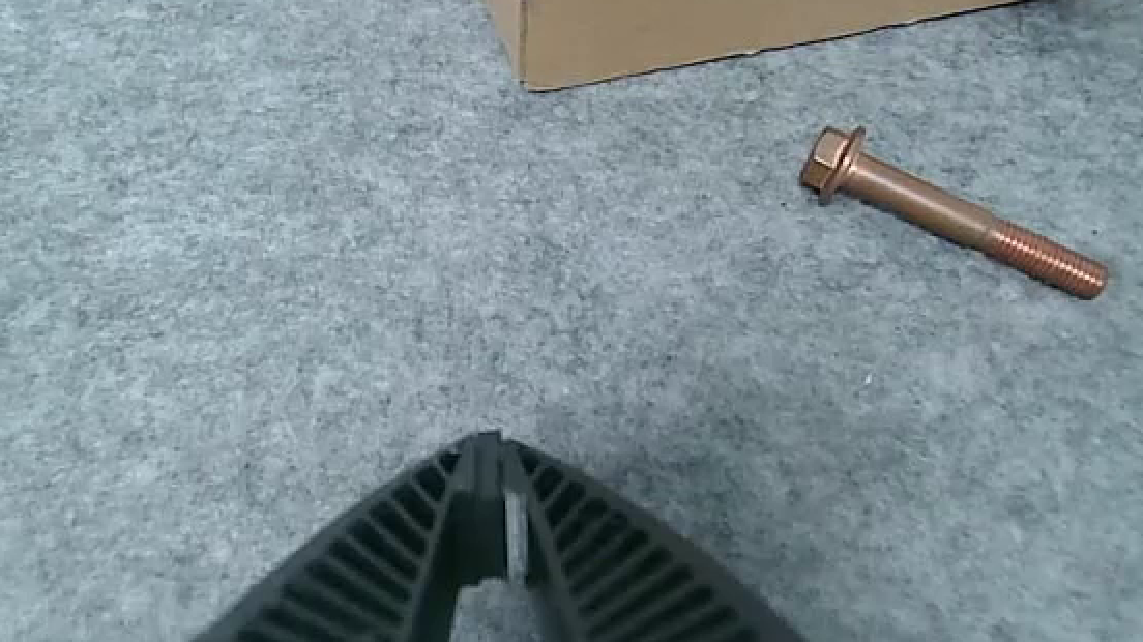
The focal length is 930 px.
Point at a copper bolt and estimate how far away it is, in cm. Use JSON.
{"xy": [839, 166], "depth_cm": 22.6}
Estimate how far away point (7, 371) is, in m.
0.199
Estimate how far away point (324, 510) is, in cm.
18.6
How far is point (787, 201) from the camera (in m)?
0.238
